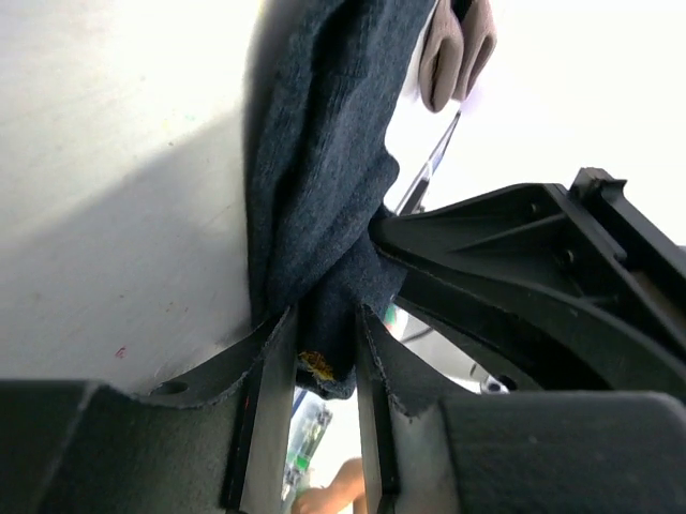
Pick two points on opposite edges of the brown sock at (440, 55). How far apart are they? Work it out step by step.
Physical size ~ 1.8 cm
Opposite edges: (423, 51), (461, 61)
Apparent size = sqrt((461 - 423)**2 + (61 - 51)**2) = 39 px
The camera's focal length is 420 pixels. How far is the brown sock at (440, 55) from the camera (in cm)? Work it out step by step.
Distance = focal length * physical size / apparent size = 420 * 1.8 / 39 = 19.4 cm
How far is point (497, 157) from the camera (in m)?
0.645
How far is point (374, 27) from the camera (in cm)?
8.3
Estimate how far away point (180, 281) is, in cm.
7.9
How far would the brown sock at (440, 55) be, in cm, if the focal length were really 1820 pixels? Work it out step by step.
Distance = focal length * physical size / apparent size = 1820 * 1.8 / 39 = 84.0 cm
